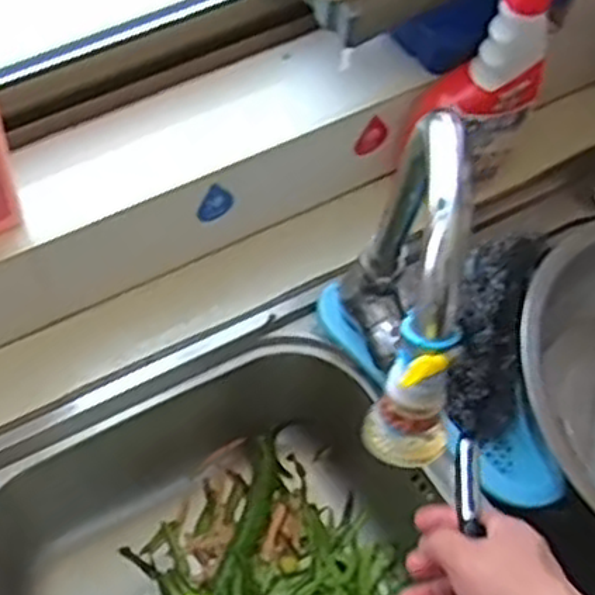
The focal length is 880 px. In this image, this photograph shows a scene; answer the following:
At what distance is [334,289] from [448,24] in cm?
23.2

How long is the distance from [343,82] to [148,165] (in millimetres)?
203

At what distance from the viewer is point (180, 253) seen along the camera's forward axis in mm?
884

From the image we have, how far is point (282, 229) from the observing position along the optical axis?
2.867ft

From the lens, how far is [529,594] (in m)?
0.514

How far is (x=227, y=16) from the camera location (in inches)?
31.25

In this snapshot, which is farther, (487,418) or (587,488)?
(487,418)

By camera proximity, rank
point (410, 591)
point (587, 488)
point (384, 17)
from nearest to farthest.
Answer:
point (410, 591)
point (587, 488)
point (384, 17)

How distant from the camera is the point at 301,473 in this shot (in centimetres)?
89.0

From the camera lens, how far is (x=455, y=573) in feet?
1.785

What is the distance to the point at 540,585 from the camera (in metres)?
0.515

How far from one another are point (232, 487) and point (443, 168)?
0.494 metres

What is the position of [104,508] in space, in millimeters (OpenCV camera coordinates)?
(-190, 209, 845)

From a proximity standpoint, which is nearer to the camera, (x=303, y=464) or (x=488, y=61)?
(x=488, y=61)

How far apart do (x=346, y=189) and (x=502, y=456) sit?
0.282 meters

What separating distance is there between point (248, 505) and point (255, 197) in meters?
0.303

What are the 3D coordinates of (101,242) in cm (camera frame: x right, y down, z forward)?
(-19.6, -5.5, 87.3)

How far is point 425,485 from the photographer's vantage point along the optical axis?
0.740 meters

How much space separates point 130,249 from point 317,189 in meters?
0.195

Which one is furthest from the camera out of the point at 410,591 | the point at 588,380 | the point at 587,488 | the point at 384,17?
the point at 588,380

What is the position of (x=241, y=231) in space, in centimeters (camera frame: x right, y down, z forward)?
(-5.6, -6.5, 87.4)

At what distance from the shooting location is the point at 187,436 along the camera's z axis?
878 mm

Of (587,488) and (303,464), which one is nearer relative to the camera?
(587,488)
